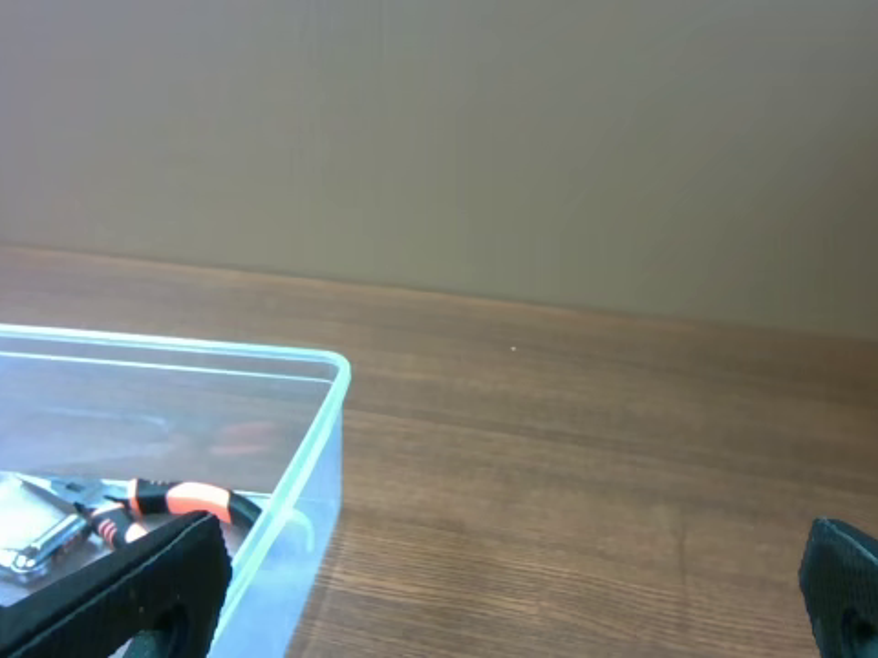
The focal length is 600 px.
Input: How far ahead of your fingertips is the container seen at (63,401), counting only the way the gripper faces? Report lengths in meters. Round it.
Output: 0.22 m
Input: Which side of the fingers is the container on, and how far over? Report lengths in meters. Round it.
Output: left 0.26 m
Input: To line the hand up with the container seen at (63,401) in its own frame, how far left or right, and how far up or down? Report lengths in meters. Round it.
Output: left 0.26 m, then down 0.11 m
